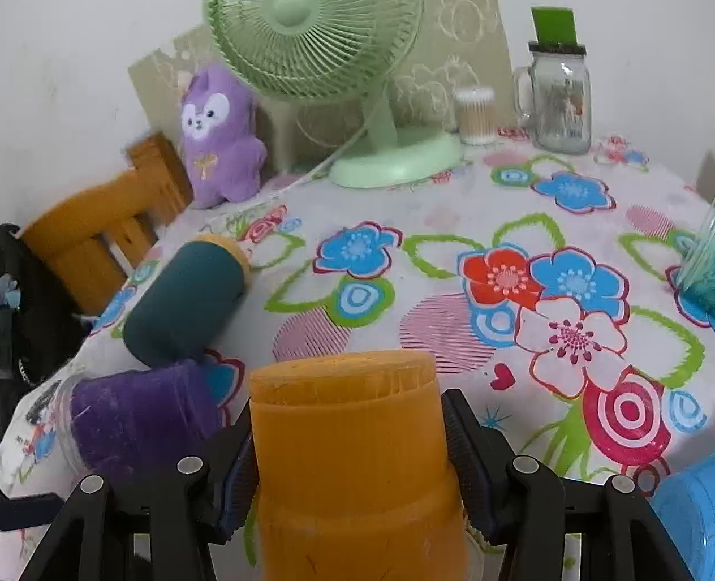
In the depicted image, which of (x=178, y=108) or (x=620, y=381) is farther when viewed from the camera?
(x=178, y=108)

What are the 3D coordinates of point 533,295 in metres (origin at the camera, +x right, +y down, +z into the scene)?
(0.112, 0.002, 0.203)

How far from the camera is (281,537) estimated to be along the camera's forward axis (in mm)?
70

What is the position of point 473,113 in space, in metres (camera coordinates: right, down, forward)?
(0.152, -0.233, 0.398)

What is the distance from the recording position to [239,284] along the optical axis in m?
0.269

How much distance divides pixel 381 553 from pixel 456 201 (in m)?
0.304

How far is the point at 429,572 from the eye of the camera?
67 mm

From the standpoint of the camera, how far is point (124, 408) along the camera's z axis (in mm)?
136

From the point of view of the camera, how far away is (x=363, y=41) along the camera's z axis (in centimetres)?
24.7

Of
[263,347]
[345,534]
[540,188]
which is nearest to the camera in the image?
[345,534]

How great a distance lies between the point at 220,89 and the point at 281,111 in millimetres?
110

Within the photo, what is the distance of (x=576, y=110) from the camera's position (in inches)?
12.13

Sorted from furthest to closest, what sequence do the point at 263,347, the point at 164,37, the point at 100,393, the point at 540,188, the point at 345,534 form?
the point at 164,37 → the point at 540,188 → the point at 263,347 → the point at 100,393 → the point at 345,534

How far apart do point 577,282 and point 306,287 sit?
19.9 cm

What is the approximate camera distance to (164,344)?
0.204 m

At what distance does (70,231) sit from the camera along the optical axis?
1.960ft

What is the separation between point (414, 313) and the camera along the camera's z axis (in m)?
0.219

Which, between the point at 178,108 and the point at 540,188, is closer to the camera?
the point at 540,188

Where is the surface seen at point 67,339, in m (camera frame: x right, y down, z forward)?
(-0.771, 0.118, 0.682)

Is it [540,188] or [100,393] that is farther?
[540,188]

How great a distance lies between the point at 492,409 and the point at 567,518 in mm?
100

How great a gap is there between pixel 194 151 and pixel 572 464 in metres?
0.537

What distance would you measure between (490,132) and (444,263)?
0.928 ft
